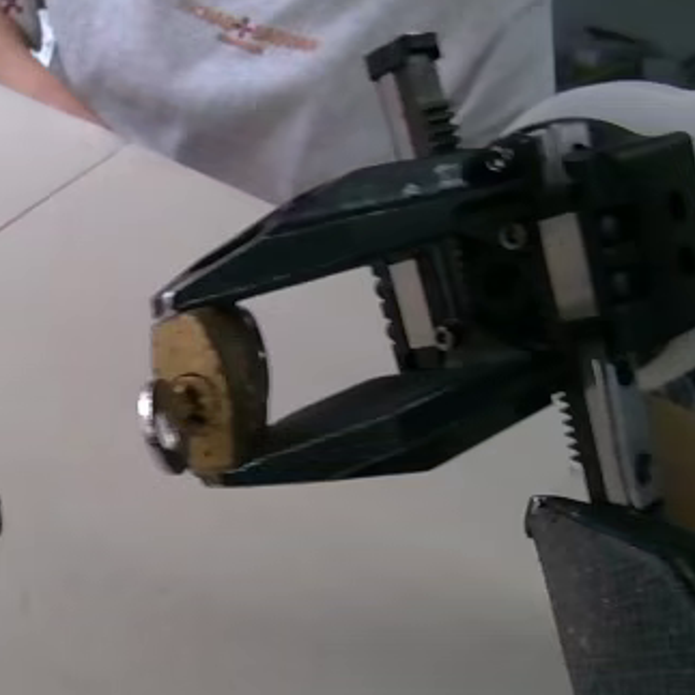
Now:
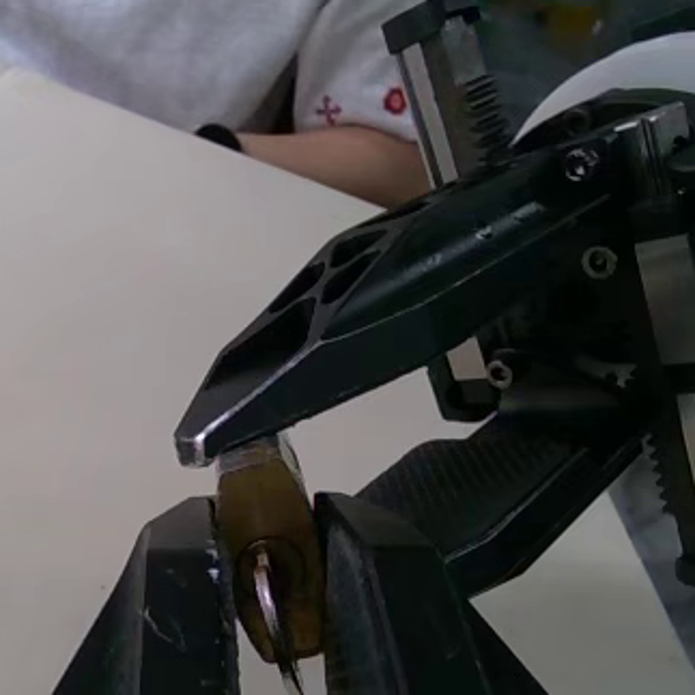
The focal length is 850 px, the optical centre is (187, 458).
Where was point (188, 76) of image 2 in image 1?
[296, 165]
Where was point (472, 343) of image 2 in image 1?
moved
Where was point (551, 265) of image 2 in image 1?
moved
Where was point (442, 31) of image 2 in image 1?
moved
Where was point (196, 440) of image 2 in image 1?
moved
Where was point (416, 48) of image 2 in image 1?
moved
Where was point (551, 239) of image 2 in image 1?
moved
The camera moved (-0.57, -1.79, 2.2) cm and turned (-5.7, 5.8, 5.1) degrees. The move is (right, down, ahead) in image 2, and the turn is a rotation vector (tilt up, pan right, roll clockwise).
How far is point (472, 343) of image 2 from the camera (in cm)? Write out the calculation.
Match in image 1: it moved, so can't triangulate
Depth by eye ≈ 14.7 cm
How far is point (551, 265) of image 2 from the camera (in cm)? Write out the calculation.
Match in image 1: it moved, so can't triangulate
Depth by eye ≈ 11.6 cm
